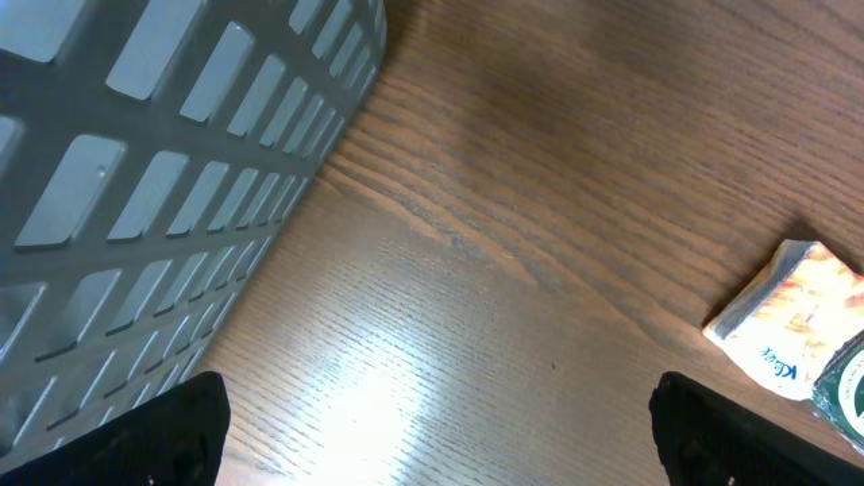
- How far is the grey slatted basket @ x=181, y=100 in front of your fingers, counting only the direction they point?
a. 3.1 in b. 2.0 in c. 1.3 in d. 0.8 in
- b
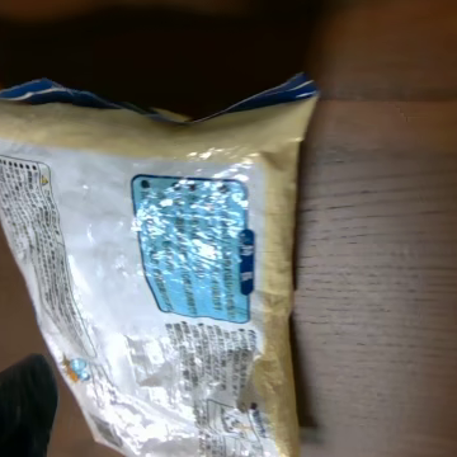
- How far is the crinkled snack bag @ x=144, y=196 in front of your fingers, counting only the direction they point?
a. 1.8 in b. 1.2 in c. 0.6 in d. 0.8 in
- a
